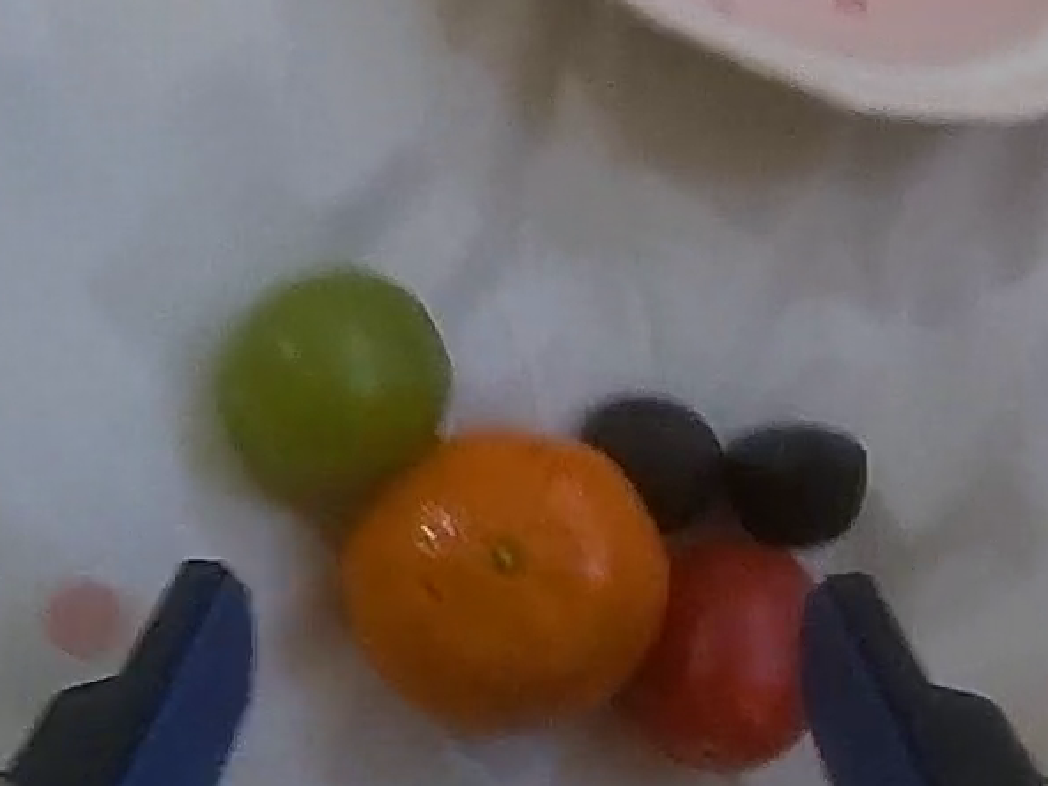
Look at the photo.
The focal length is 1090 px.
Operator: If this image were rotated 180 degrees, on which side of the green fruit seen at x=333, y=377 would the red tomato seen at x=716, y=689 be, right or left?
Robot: Left.
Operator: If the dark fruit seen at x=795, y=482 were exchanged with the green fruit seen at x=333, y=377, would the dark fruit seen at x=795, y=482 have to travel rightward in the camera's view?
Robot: No.
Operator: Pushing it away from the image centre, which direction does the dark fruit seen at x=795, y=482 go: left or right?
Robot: Right.
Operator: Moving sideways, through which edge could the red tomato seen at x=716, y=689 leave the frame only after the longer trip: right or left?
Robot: Left.
